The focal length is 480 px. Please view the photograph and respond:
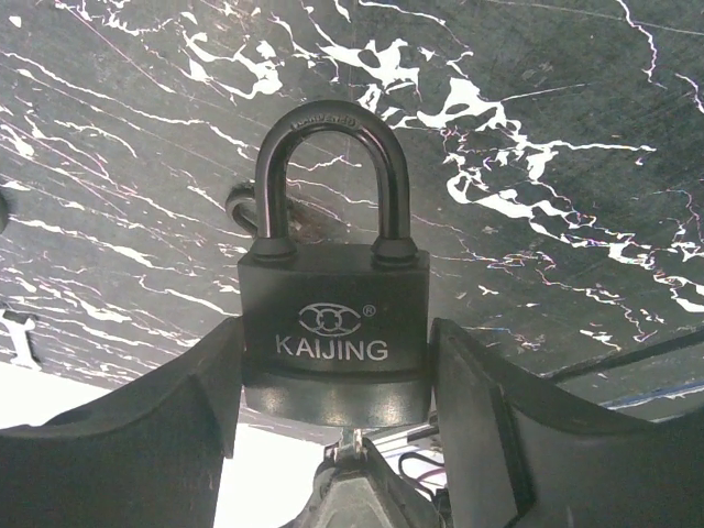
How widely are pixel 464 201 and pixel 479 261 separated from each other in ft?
0.18

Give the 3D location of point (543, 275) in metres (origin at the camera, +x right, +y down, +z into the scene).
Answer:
(0.119, 0.007, 0.295)

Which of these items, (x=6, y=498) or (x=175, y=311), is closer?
(x=6, y=498)

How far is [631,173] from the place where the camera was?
220 millimetres

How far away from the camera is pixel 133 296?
1.275 feet

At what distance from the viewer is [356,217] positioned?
27.0 cm

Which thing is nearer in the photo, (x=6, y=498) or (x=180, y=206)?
(x=6, y=498)

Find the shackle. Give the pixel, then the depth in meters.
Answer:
(328, 165), 0.239 meters

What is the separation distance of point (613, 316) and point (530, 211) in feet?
0.42

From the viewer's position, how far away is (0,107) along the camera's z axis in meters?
0.23

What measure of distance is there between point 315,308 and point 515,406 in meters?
0.06

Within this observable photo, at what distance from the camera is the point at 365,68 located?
192 mm

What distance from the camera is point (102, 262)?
1.146ft

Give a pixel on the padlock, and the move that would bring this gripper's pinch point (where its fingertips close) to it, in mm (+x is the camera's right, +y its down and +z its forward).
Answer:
(336, 330), offset (4, -1, -20)

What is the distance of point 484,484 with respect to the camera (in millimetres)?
88

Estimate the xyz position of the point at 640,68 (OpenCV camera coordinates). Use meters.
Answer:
(0.108, -0.073, 0.178)

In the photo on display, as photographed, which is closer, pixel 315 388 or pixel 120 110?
pixel 315 388

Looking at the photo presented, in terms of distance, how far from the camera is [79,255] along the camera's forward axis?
13.60 inches

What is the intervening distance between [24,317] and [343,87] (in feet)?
1.39
